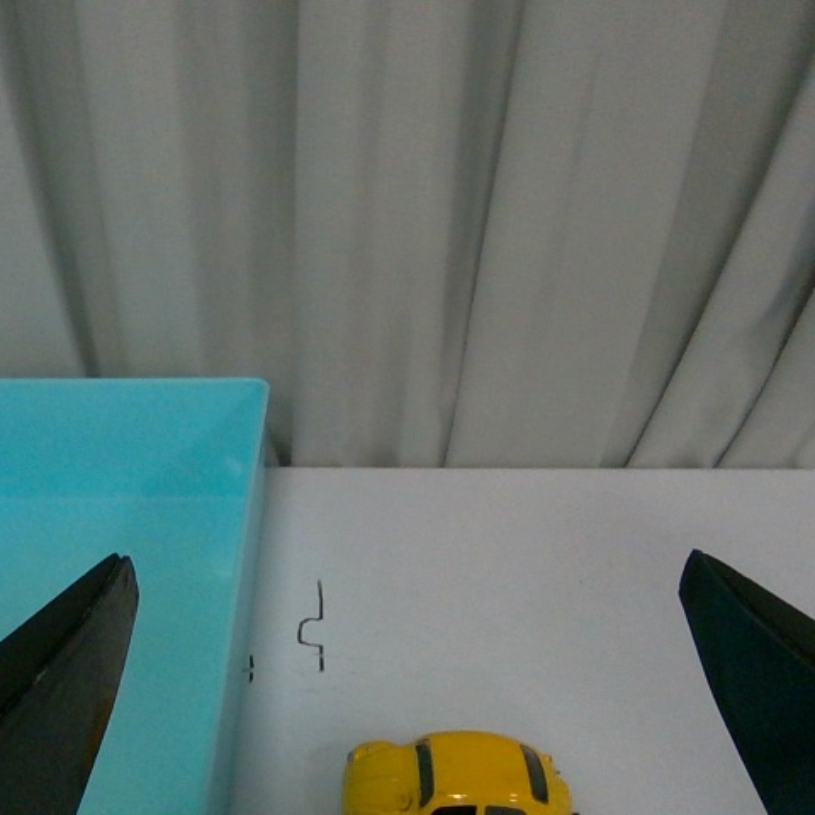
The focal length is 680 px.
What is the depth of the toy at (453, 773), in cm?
31.4
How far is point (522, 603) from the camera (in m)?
0.438
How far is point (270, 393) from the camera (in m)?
0.521
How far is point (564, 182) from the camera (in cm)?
41.9
